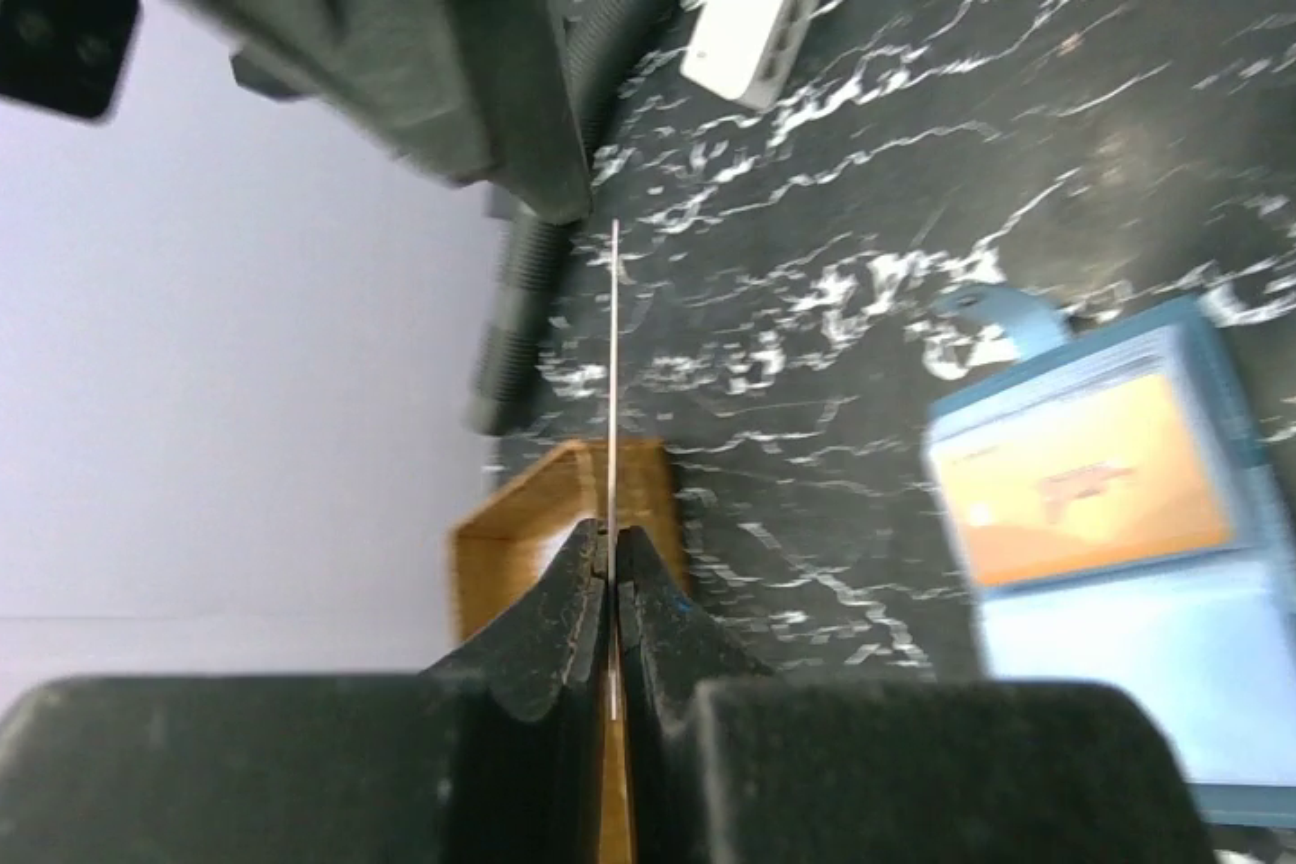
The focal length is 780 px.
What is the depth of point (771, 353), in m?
0.422
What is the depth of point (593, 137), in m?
0.590
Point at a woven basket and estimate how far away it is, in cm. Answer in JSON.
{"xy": [557, 494], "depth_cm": 58.0}
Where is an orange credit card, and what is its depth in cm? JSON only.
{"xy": [1080, 495], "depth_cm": 25.8}
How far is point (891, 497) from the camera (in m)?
0.348
